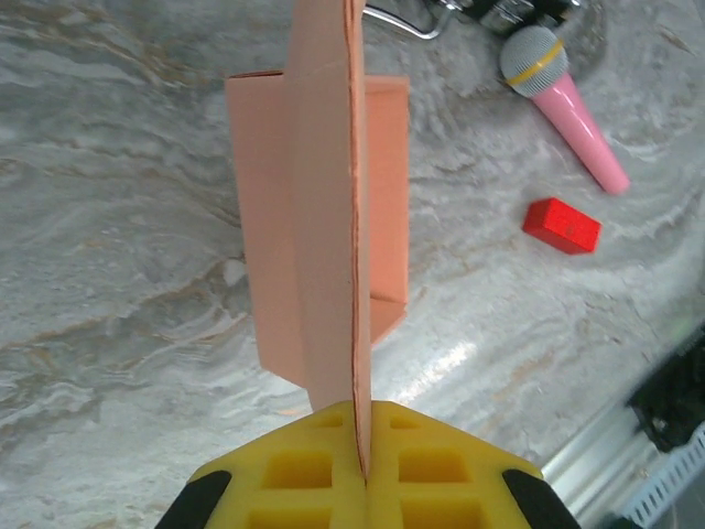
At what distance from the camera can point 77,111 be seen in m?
0.291

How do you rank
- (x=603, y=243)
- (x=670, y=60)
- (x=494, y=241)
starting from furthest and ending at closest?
1. (x=670, y=60)
2. (x=603, y=243)
3. (x=494, y=241)

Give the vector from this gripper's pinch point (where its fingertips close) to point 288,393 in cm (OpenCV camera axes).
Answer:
(-5.4, 6.2, 23.3)

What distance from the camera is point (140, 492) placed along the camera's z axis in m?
0.292

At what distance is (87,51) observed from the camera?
295 millimetres

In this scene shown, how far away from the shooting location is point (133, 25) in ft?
0.998

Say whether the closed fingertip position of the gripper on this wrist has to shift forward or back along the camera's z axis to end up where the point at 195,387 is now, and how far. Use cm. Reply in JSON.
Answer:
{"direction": "forward", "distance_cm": 21.3}

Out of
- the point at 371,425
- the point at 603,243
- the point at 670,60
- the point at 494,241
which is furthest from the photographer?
the point at 670,60

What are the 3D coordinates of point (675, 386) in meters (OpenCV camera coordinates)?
(0.322, 0.122, 0.432)

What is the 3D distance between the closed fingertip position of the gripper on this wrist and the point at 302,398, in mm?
249

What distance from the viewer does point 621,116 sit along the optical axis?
44.1cm

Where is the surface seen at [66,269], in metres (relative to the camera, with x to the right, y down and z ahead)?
(-0.194, 0.003, 0.285)

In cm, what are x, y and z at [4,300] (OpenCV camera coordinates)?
(-22.6, 2.3, 27.4)

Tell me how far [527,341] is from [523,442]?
9.1cm

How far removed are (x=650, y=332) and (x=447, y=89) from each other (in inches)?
12.61

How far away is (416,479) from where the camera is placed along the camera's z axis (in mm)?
71

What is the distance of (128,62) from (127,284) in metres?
0.157

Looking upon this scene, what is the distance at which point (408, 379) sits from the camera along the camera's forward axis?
0.356 meters

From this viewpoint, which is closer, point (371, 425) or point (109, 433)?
point (371, 425)

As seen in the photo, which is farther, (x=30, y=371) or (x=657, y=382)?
(x=657, y=382)

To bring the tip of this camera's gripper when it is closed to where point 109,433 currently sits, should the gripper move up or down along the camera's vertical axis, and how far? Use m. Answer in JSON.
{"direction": "down", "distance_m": 0.079}

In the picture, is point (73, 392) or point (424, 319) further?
point (424, 319)

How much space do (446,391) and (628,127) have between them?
1.091ft

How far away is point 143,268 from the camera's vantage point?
0.983 feet

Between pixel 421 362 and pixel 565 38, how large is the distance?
13.68 inches

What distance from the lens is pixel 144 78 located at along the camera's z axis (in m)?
0.305

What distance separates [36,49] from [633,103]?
529 millimetres
